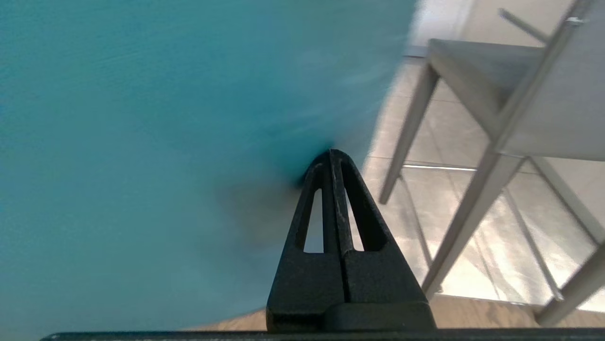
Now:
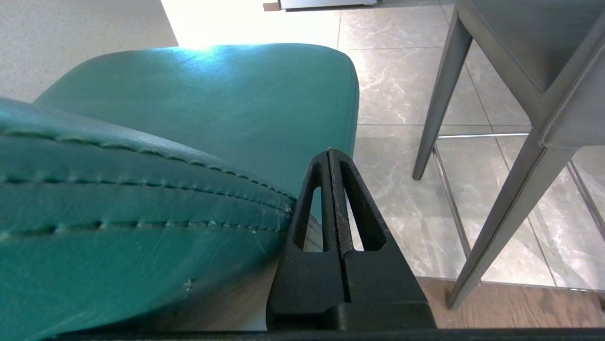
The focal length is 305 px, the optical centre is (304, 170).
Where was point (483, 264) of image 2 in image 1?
[445, 267]
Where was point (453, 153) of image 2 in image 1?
[414, 184]
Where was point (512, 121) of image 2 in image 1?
[461, 162]
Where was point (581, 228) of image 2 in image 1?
[517, 253]
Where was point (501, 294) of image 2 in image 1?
[455, 306]
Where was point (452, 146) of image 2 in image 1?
[413, 178]
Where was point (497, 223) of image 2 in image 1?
[460, 224]
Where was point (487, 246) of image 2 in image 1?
[450, 248]
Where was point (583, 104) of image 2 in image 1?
[526, 120]
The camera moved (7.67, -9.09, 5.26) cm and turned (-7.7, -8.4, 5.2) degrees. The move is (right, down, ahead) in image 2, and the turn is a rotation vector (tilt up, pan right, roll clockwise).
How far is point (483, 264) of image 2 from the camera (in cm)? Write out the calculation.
Match in image 1: (445, 267)
Lens distortion: small
With the camera's turn undone = (445, 267) rotated by (7.7, 8.4, -5.2) degrees = (505, 214)
Shift in y = 214 - 264 = -50 px
Pixels from centre = 214 - 170 = 44 px
Depth = (focal length · move down - pixels from centre · move ahead) / shift = (305 · (-9.09) - 44 · 5.26) / (-50) = (-2772.45 - 231.44) / (-50) = -3003.89 / (-50) = 60.1 cm
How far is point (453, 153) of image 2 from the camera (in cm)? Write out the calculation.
Match in image 1: (414, 184)
Lens distortion: small
With the camera's turn undone = (414, 184) rotated by (7.7, 8.4, -5.2) degrees = (467, 130)
Shift in y = 130 - 153 = -23 px
Pixels from centre = 130 - 170 = -40 px
Depth = (focal length · move down - pixels from centre · move ahead) / shift = (305 · (-9.09) - (-40) · 5.26) / (-23) = (-2772.45 - (-210.4)) / (-23) = -2562.05 / (-23) = 111.4 cm
